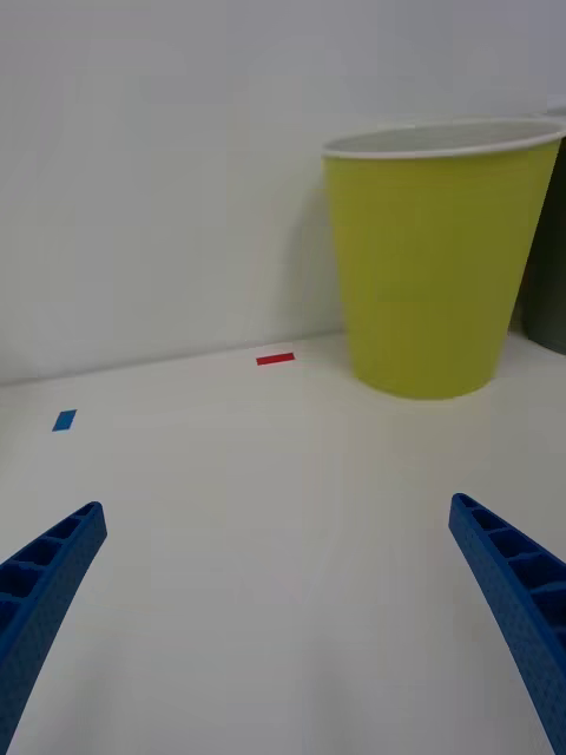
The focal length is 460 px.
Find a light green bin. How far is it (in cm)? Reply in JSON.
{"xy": [432, 260], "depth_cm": 37.6}
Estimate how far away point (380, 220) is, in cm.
37.2
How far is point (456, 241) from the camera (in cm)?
36.3
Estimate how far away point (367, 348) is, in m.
0.47
